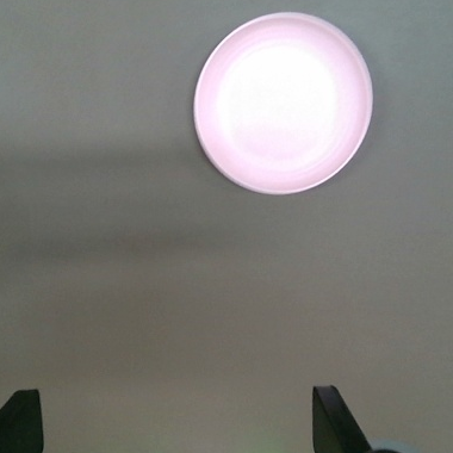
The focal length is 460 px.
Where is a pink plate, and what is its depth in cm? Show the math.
Position in the image: (283, 103)
Edge pixels: (283, 13), (283, 194)
Apparent span = 194 - 13 = 181 px
True span ≈ 20.1 cm
Distance from the camera = focal length * true span / apparent span = 460 * 20.1 / 181 = 51.1 cm
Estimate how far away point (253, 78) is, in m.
0.53
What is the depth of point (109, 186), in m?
0.58
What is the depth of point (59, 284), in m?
0.63
